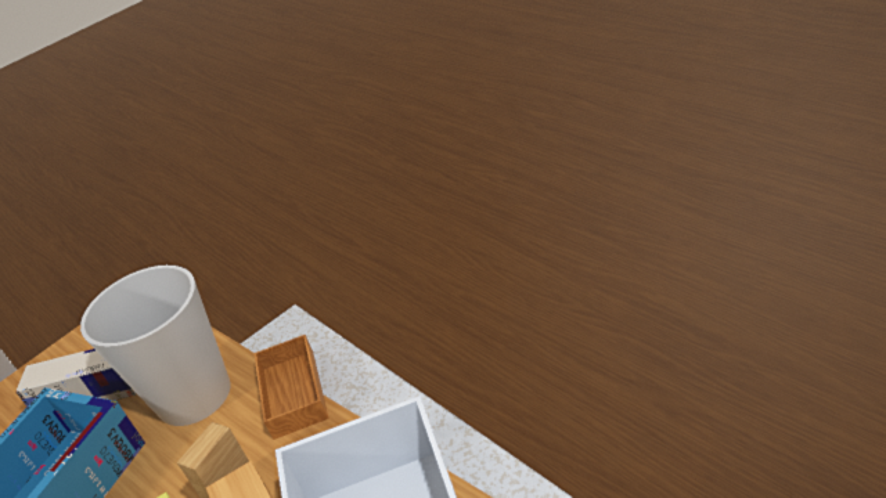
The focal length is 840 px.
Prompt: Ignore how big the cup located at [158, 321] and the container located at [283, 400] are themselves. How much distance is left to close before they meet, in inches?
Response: 1.0

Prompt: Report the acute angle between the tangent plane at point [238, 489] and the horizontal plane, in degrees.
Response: 0

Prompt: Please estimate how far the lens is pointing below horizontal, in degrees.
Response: 37

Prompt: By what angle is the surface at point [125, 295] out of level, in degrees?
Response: 83

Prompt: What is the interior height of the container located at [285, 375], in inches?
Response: 0.7

